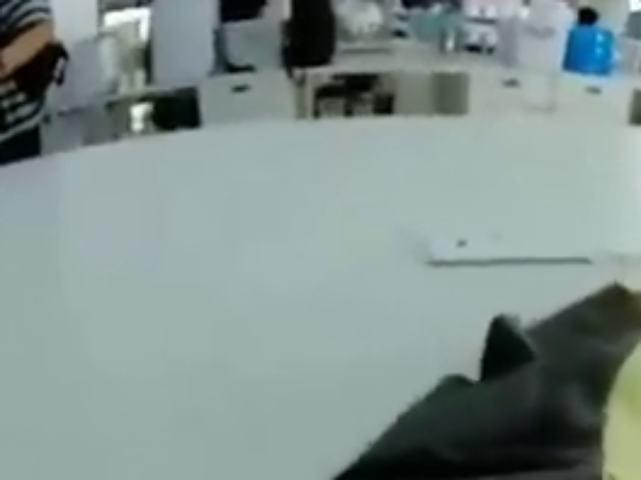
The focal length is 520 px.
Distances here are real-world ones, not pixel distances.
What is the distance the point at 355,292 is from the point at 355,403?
10.9 centimetres

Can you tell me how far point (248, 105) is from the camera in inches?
88.66

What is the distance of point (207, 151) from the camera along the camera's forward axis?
30.22 inches

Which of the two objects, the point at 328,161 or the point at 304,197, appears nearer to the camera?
the point at 304,197

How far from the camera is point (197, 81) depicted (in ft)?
7.19

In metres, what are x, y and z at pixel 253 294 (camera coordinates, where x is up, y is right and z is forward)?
(-0.037, -0.047, 0.359)

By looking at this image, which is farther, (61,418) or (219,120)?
(219,120)

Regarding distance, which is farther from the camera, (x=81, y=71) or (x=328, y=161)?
(x=81, y=71)

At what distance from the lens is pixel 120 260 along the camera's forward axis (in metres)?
0.44

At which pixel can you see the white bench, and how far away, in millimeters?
(129,384), 284 millimeters

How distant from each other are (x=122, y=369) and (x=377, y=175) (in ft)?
1.22

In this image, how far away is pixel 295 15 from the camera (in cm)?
206.6

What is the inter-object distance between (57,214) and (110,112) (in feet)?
7.20

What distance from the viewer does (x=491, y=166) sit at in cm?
59.0

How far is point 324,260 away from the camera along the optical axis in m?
0.39

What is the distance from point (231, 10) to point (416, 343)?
2.53 meters

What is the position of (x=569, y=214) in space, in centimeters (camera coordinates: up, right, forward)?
(2.9, 22.9, 44.1)

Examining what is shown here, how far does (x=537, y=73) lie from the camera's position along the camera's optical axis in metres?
2.02
